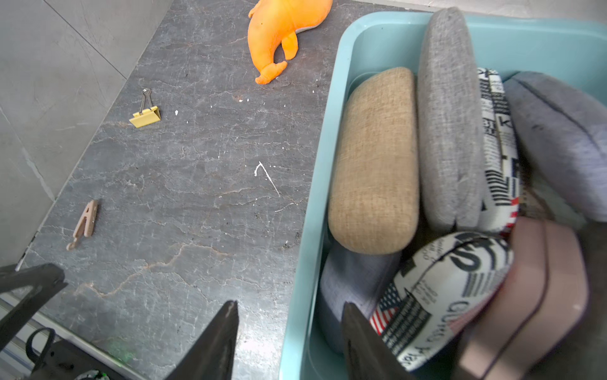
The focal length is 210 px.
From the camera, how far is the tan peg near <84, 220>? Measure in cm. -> about 36.9 cm
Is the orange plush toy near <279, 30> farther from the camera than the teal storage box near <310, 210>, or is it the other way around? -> the orange plush toy
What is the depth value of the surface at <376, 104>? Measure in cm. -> about 16.3 cm
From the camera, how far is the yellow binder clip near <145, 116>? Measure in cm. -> about 40.7 cm
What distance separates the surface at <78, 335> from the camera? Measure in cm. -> about 32.7 cm
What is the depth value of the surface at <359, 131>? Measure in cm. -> about 16.1 cm
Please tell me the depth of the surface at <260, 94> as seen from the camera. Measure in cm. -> about 40.4 cm
